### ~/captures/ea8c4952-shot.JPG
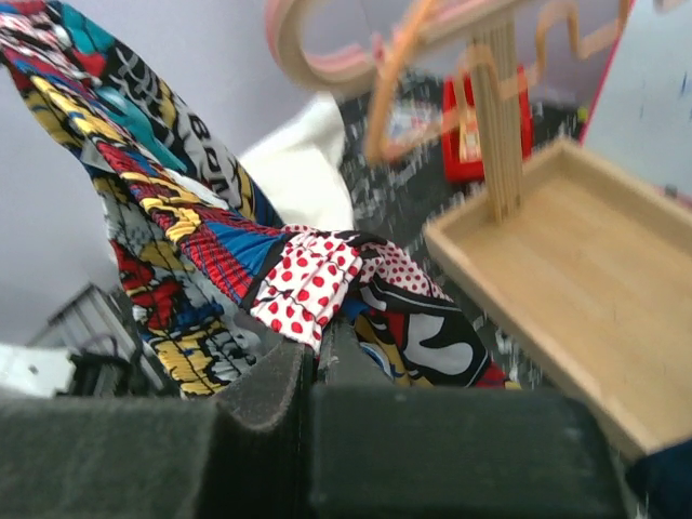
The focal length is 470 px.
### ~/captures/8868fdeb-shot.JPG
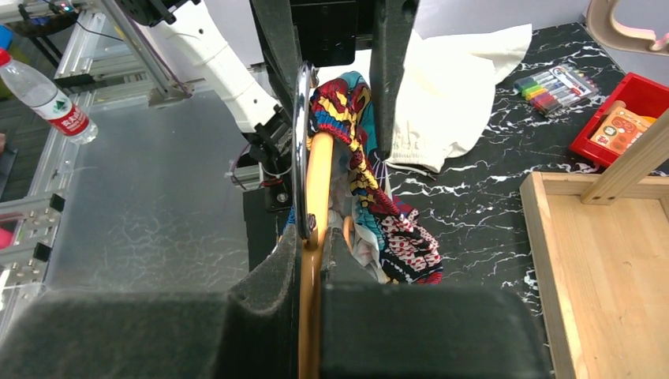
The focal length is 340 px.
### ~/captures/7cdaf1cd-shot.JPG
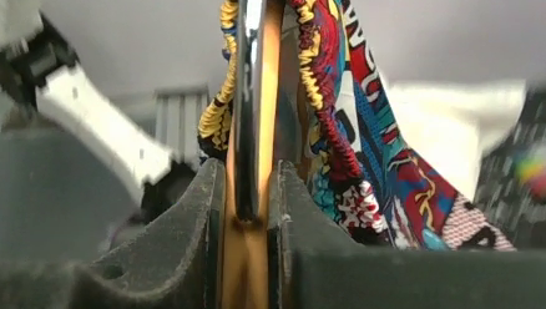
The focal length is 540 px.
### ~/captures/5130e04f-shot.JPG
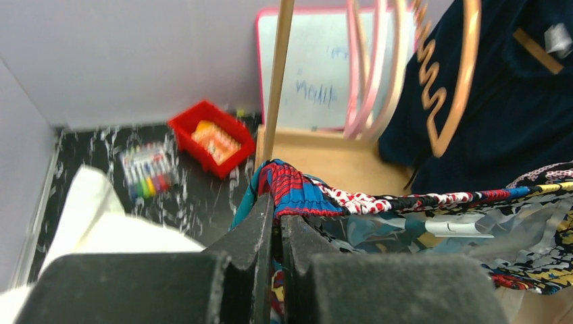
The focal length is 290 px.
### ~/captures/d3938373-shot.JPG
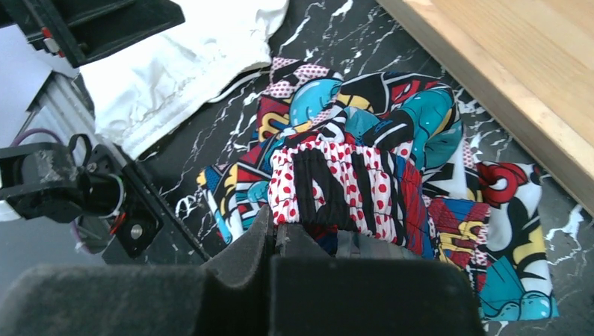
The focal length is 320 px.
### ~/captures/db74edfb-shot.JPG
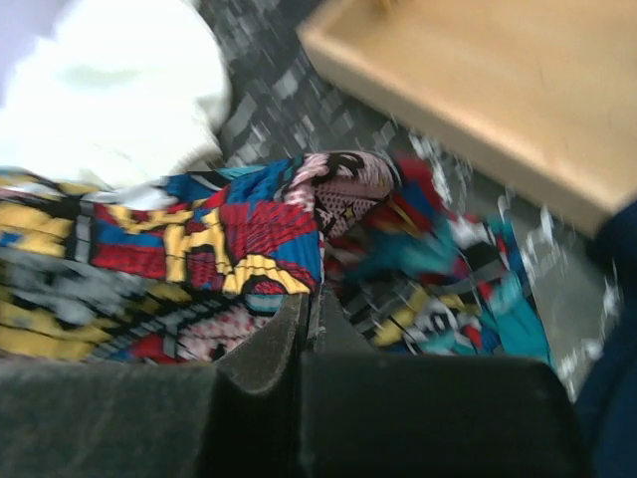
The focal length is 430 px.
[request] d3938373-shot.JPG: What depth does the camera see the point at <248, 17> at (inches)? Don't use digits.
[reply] Sixteen inches.
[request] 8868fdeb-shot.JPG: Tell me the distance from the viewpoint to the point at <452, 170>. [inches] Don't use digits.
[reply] Twenty-five inches.
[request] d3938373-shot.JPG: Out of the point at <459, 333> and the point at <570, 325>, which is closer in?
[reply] The point at <459, 333>.
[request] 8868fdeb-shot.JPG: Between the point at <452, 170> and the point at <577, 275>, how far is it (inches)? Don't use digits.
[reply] Ten inches.
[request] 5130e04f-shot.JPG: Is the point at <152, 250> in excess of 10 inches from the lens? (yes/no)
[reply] Yes.
